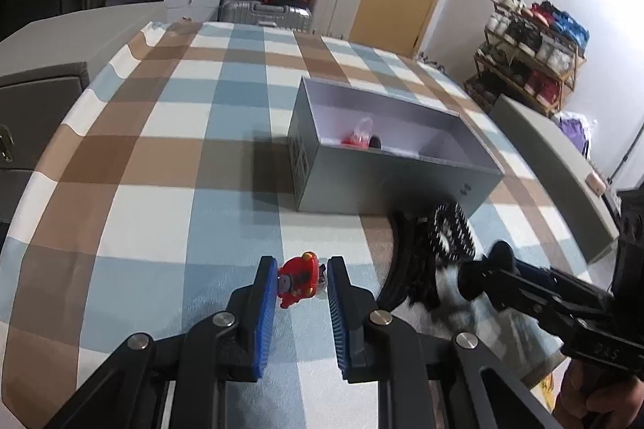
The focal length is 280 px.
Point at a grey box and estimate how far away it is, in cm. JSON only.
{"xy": [432, 160], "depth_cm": 18.7}
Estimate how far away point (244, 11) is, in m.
1.182
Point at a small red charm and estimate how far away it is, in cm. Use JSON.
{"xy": [299, 276], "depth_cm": 11.7}
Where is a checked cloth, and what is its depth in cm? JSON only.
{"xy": [151, 208], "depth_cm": 18.2}
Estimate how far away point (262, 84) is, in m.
0.337
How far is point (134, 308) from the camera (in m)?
0.134
